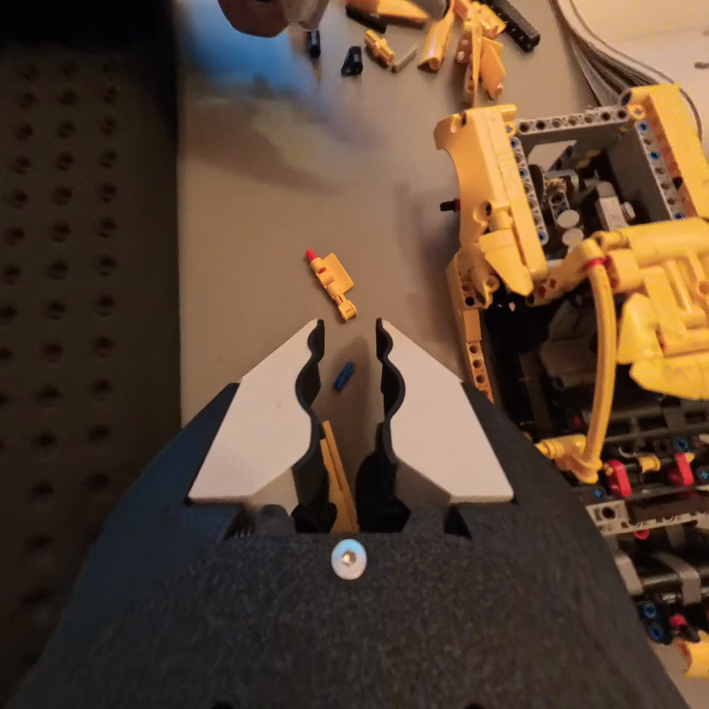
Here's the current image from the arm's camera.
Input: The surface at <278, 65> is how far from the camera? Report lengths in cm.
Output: The surface at <278, 65> has a depth from the camera of 20.0 centimeters.
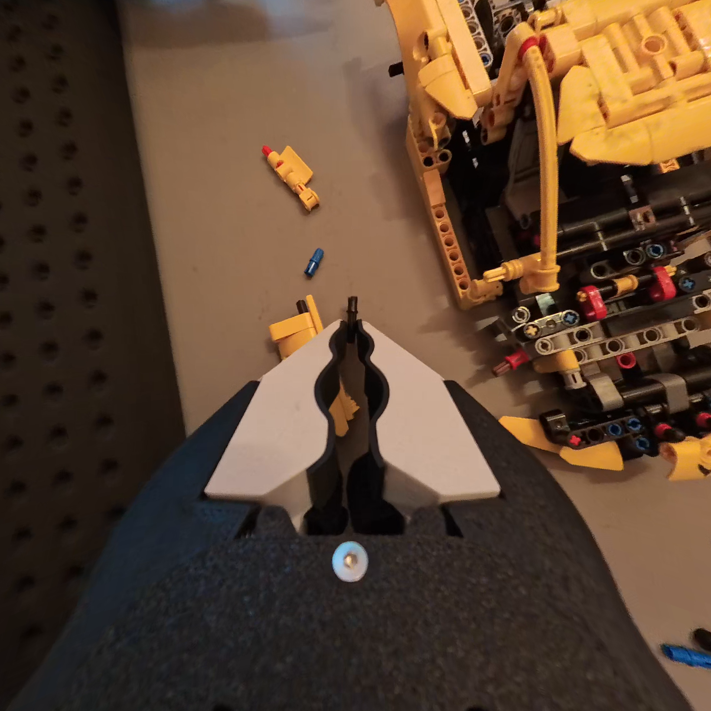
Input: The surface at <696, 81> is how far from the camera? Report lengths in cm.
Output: The surface at <696, 81> has a depth from the camera of 9.0 centimeters.
